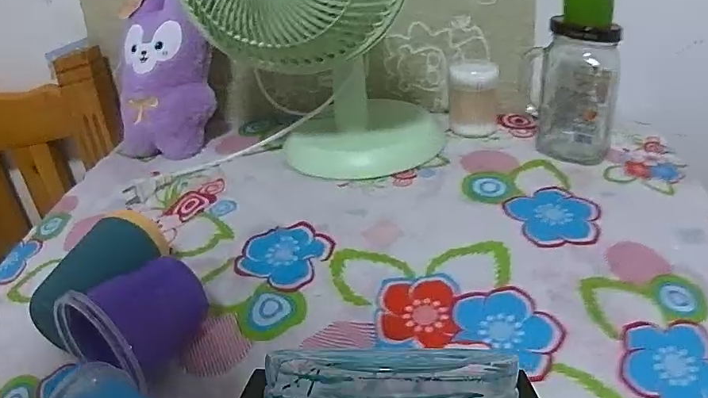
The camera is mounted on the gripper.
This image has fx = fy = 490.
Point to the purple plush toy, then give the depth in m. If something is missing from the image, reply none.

(162, 71), 0.492 meters

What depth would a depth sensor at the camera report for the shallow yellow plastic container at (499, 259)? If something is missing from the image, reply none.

none

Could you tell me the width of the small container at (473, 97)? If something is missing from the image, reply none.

0.054 meters.

